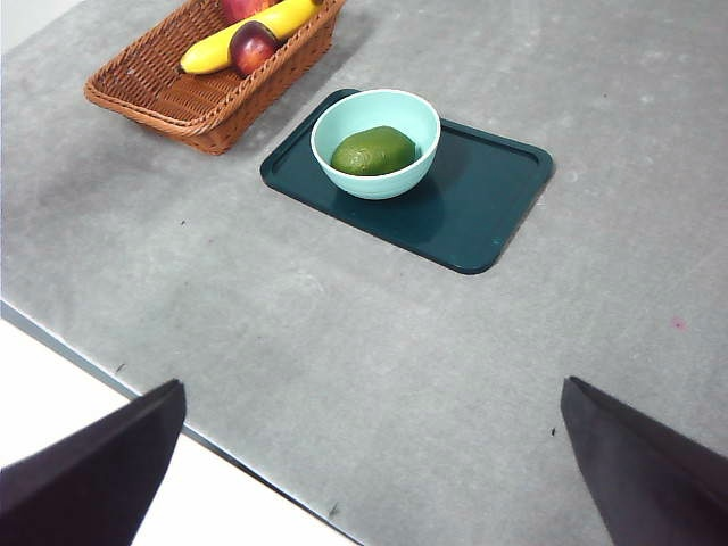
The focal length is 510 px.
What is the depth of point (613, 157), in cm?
49.8
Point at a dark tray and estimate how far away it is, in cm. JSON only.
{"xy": [489, 187], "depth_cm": 49.3}
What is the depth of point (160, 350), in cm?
43.8
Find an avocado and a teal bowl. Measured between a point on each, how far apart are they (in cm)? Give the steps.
Avocado: at (373, 151), depth ≈ 46.8 cm
Teal bowl: at (342, 115), depth ≈ 50.4 cm
Offset across the image ≈ 5.3 cm
Depth offset = 50.4 - 46.8 = 3.6 cm
Distance = √(offset across the image² + depth offset²) = √(5.3² + 3.6²) = 6.4 cm
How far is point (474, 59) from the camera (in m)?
0.612
